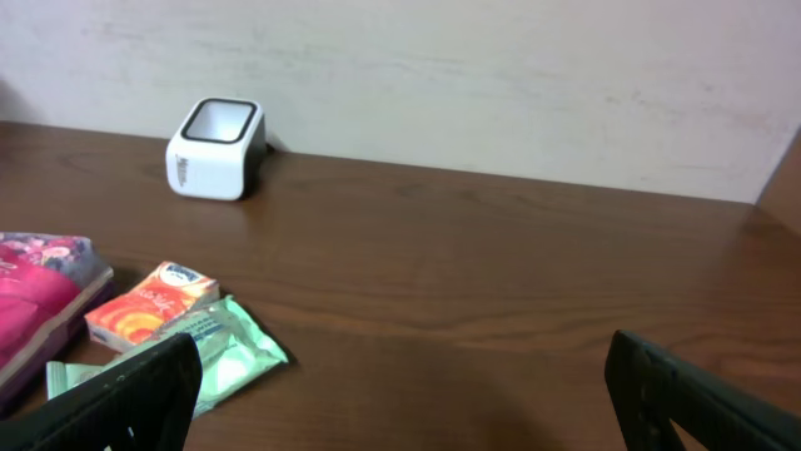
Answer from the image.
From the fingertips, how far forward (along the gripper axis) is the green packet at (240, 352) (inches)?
About 4.8 in
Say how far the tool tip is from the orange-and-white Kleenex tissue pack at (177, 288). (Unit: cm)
About 26.2 cm
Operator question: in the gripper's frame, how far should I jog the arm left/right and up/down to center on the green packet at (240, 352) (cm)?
9.7 cm left / 10.4 cm down
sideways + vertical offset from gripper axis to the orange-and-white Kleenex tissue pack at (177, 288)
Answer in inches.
6.5 in left / 3.8 in down
